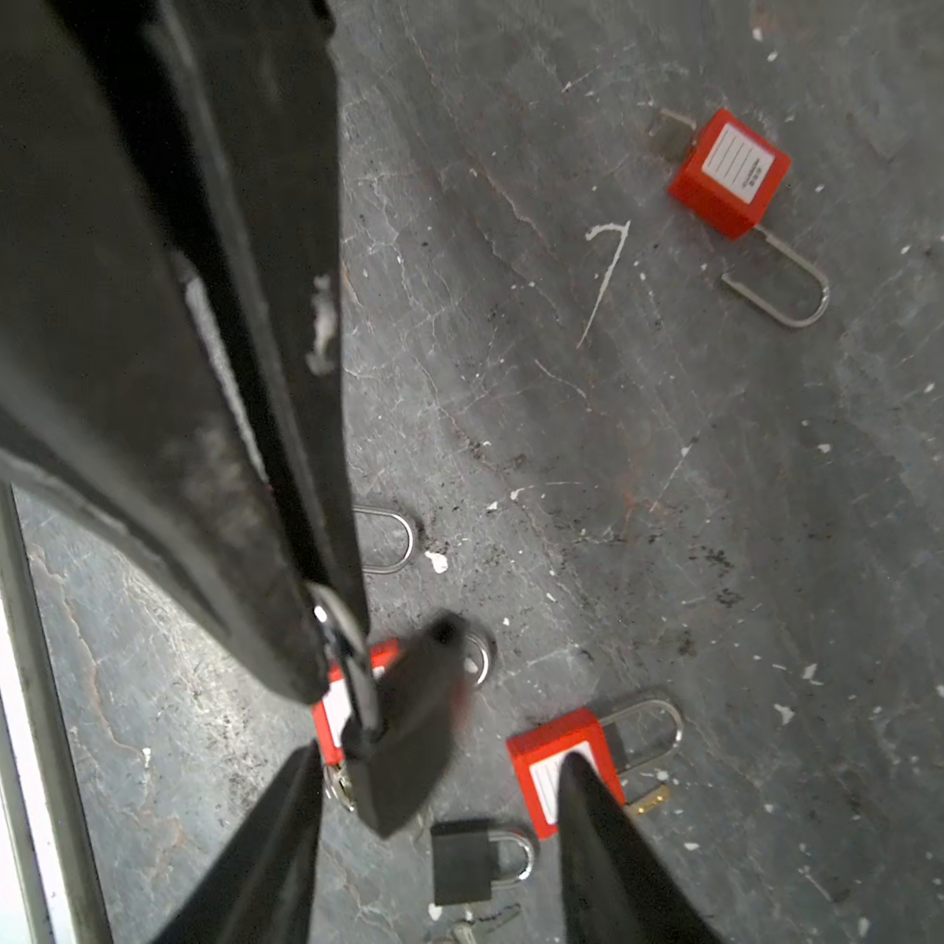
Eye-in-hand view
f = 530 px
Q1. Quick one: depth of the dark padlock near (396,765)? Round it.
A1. Approx. 9 centimetres

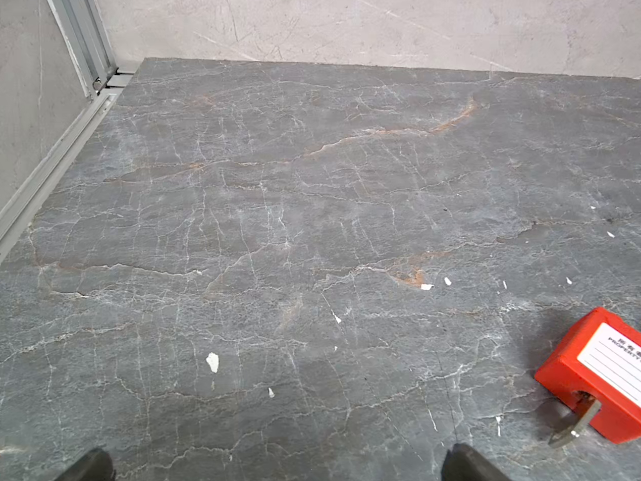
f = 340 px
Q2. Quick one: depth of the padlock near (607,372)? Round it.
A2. Approx. 15 centimetres

